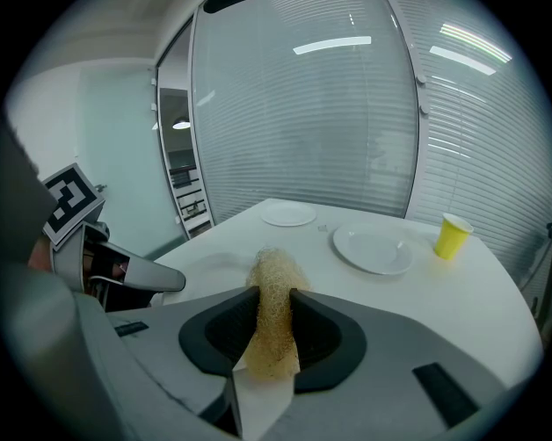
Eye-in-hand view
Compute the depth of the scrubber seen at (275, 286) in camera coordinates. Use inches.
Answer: 3.9 in
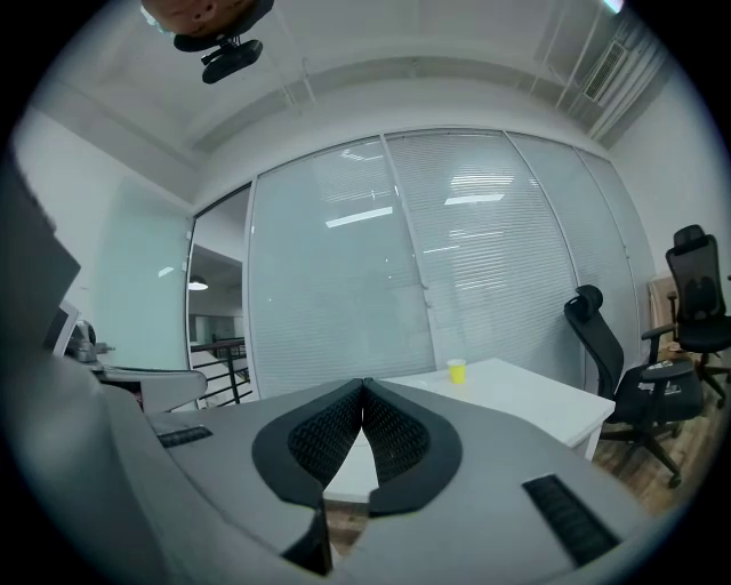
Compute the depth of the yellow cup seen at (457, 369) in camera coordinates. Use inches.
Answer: 21.3 in
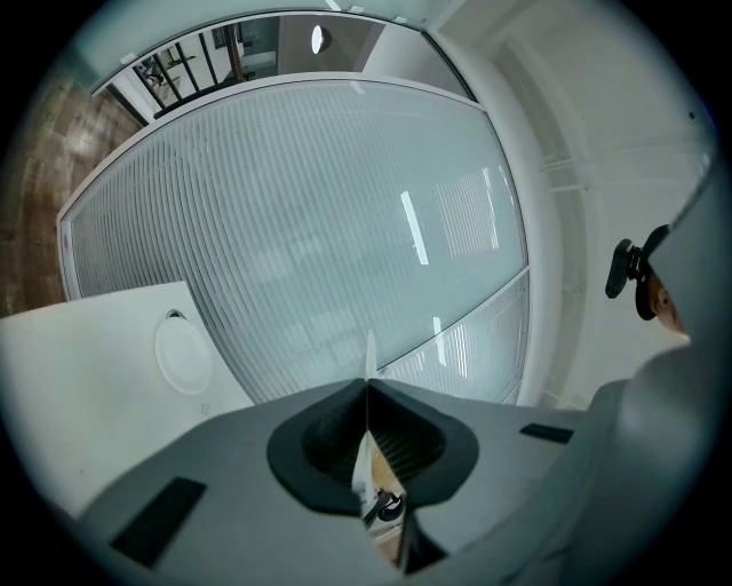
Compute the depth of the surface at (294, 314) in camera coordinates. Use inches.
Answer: 18.0 in
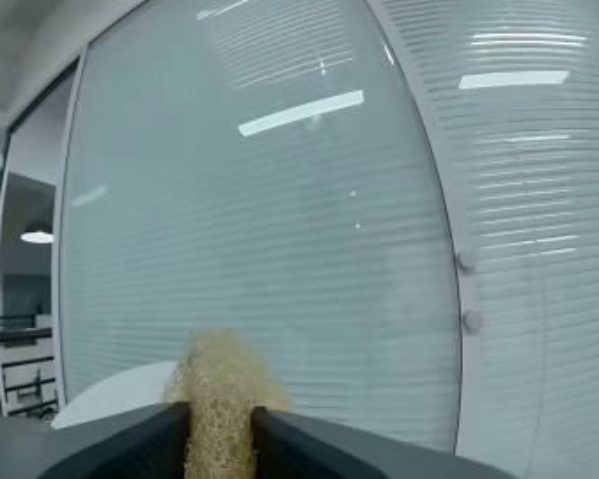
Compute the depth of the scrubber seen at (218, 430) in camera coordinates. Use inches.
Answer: 3.4 in
